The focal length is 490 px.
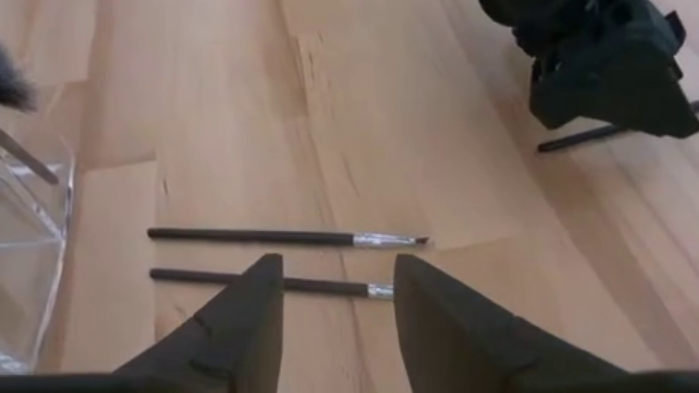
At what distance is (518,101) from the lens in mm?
308

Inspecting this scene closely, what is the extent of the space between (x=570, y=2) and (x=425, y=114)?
9.2cm

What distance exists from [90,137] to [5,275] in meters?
0.093

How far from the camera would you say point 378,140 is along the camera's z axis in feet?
0.939

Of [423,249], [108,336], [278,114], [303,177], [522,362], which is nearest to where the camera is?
[522,362]

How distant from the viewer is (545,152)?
286mm

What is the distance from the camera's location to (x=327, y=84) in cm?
31.0

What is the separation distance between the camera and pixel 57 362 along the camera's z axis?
0.206 meters

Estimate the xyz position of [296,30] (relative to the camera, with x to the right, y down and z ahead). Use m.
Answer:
(-0.038, -0.116, 0.339)

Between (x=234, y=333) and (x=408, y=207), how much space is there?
0.201m

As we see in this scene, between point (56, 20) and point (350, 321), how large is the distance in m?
0.310

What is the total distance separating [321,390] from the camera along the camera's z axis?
0.207 meters

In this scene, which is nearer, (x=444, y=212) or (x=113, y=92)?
(x=444, y=212)

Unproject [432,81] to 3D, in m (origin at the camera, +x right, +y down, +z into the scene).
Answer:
(0.052, -0.073, 0.314)

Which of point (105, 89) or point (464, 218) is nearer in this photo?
point (464, 218)

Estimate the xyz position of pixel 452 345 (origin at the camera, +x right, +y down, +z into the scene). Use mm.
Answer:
(16, 24, 79)

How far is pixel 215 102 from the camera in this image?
0.976 feet

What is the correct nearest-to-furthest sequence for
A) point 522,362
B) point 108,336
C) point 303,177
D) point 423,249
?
point 522,362 → point 108,336 → point 423,249 → point 303,177

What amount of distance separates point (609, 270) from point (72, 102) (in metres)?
0.319

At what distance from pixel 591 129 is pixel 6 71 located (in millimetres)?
293

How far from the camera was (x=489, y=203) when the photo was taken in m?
0.265

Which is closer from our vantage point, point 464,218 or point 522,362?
point 522,362

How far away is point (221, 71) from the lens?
0.313m
